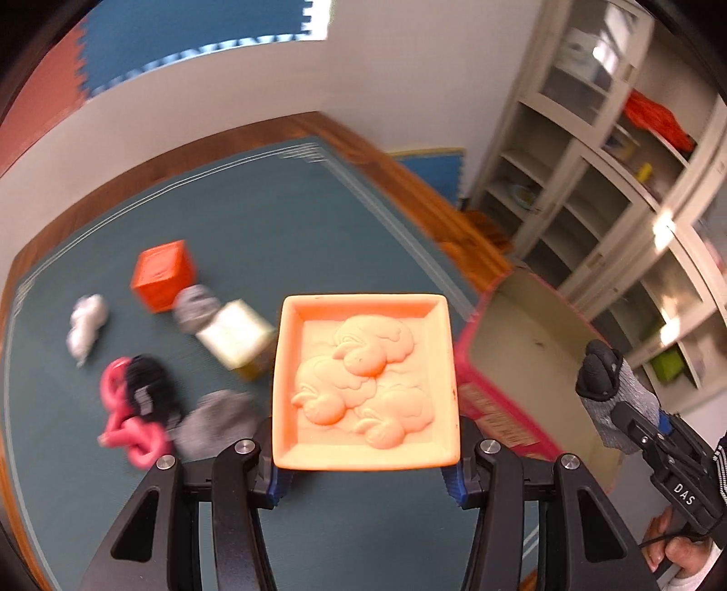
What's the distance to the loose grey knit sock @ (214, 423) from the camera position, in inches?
6.7

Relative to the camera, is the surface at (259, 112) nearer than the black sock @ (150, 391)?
No.

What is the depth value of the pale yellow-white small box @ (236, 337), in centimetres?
21.5

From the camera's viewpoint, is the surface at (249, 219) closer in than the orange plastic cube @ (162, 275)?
No.

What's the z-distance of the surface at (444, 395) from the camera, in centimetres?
7.9

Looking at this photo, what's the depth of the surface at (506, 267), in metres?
0.379

